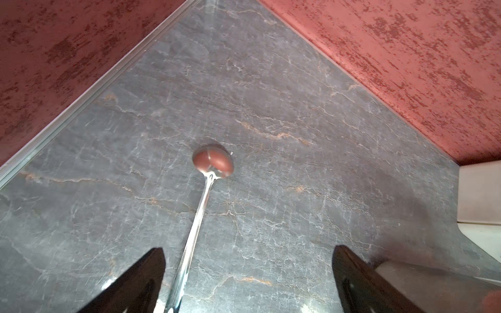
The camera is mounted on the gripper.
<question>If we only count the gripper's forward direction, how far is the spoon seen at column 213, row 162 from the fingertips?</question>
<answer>~19.0 centimetres</answer>
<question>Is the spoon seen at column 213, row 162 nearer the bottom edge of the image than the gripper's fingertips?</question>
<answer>No</answer>
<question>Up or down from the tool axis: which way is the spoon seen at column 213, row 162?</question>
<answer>Down</answer>
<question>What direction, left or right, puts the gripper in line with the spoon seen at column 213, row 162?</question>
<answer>Left</answer>
